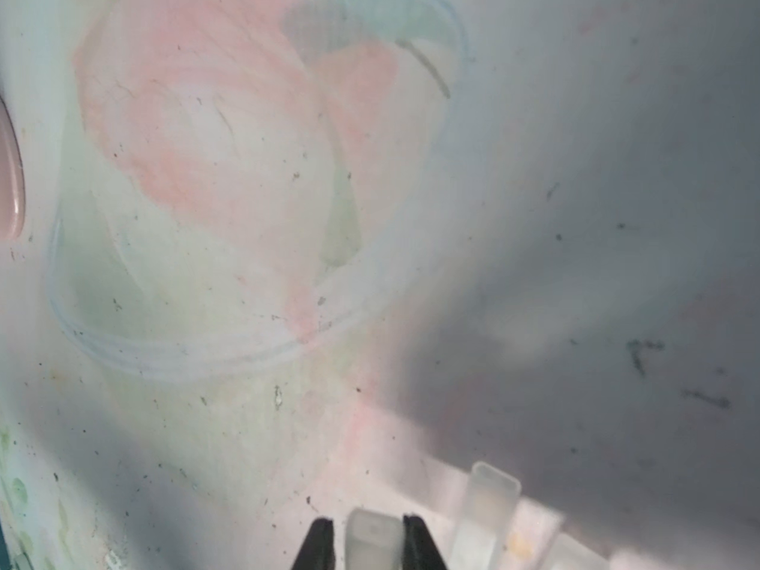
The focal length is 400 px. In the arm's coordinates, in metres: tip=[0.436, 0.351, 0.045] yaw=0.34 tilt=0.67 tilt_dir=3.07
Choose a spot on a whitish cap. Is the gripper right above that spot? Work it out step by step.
Whitish cap: pixel (372, 559)
Spot straight below the gripper: (415, 474)
Offset right in the picture ≈ 0.008 m (as if seen from straight overhead; perspective puts the point's pixel left of the landing spot)
Offset up in the picture ≈ 0.002 m
Picture right, in the arm's axes = (cos(yaw), sin(yaw)) = (cos(0.34), sin(0.34)) = (0.943, 0.333)
Picture up, in the arm's axes = (-sin(yaw), cos(yaw)) = (-0.333, 0.943)
Move = offset right · picture right + offset up · picture up = 0.008 · (0.943, 0.333) + 0.002 · (-0.333, 0.943) = (0.007, 0.005) m
New position = tip + move = (0.436, 0.351) + (0.007, 0.005) = (0.443, 0.356) m
Distance to move = √(0.007² + 0.005²) = 0.009 m
Lined up (within 0.02 m)? 0.009 < 0.02, so yes
